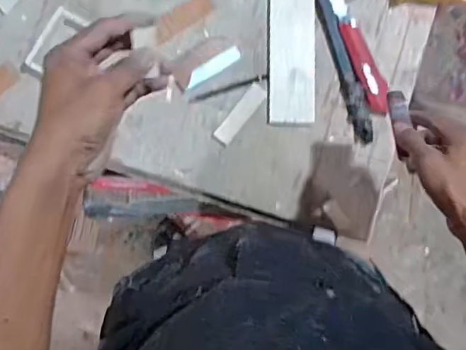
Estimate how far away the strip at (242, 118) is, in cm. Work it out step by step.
Edge pixels: (263, 85), (218, 142)
Physical span ≈ 9.8 cm
Apparent span = √((263 - 218)² + (142 - 85)²) = 73 px
Focal length ≈ 520 px
Depth = focal length × physical span / apparent span = 520 × 9.8 / 73 = 69.8 cm
